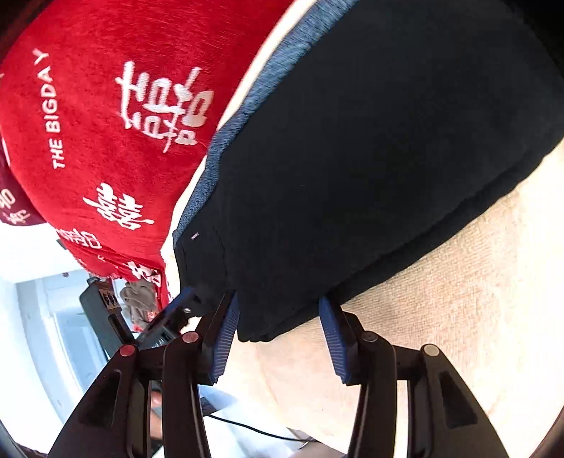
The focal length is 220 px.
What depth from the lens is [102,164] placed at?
300 millimetres

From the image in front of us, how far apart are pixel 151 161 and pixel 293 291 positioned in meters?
0.332

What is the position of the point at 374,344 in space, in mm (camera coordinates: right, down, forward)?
(34, 42, 67)

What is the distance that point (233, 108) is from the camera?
0.230 m

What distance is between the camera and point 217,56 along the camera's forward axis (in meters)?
0.171

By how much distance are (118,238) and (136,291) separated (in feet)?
2.931

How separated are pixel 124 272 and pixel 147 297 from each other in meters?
0.261

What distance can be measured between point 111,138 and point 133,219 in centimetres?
29.1

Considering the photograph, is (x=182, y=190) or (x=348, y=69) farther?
(x=182, y=190)

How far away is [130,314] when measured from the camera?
1.279 metres

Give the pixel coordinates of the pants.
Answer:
(372, 157)

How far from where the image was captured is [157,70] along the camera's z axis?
0.167 metres

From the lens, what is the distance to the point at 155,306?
122.1 cm

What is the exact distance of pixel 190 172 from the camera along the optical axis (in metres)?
0.367

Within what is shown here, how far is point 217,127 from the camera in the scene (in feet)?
0.913

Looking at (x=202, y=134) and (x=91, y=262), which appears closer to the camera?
(x=202, y=134)

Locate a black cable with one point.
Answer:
[254, 429]

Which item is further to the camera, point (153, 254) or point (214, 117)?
point (153, 254)

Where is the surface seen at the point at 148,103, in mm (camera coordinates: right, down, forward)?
(-168, -164, 209)
